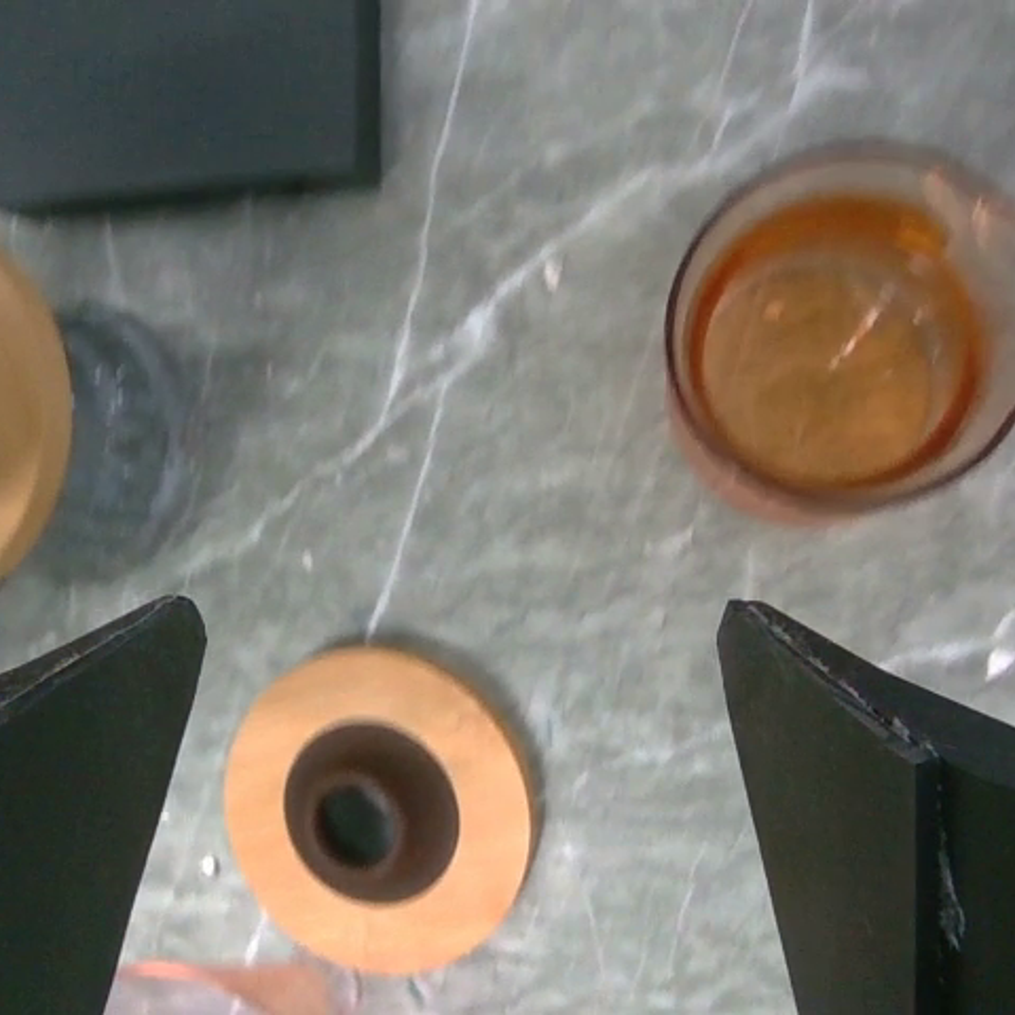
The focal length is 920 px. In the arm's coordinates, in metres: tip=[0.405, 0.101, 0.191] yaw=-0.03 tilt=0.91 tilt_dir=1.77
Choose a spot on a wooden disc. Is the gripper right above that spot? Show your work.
Wooden disc: at (375, 739)
Going straight down, the gripper lands at: (625, 560)
Gap right in the image ≈ -0.087 m
Gap up in the image ≈ -0.066 m
Image right, in the arm's axes = (cos(yaw), sin(yaw)) = (cos(-0.03), sin(-0.03)) = (1.000, -0.030)
Image up, in the arm's axes = (-sin(yaw), cos(yaw)) = (0.030, 1.000)
Move = gap right · image right + gap up · image up = -0.087 · (1.000, -0.030) + (-0.066) · (0.030, 1.000) = (-0.089, -0.063) m
Goal = tip + move = (0.405, 0.101) + (-0.089, -0.063) = (0.316, 0.038) m
Distance to move = √((-0.089)² + (-0.063)²) = 0.109 m
Lined up (within 0.02 m)? 0.109 ≥ 0.02, so no
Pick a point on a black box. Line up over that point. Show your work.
Black box: at (163, 100)
Going straight down, the gripper lands at: (625, 560)
Gap right in the image ≈ -0.164 m
Gap up in the image ≈ 0.167 m
Image right, in the arm's axes = (cos(yaw), sin(yaw)) = (cos(-0.03), sin(-0.03)) = (1.000, -0.030)
Image up, in the arm's axes = (-sin(yaw), cos(yaw)) = (0.030, 1.000)
Move = gap right · image right + gap up · image up = -0.164 · (1.000, -0.030) + 0.167 · (0.030, 1.000) = (-0.159, 0.172) m
Goal = tip + move = (0.405, 0.101) + (-0.159, 0.172) = (0.246, 0.273) m
Distance to move = √((-0.159)² + 0.172²) = 0.234 m
Already lined up (within 0.02 m)? 0.234 ≥ 0.02, so no
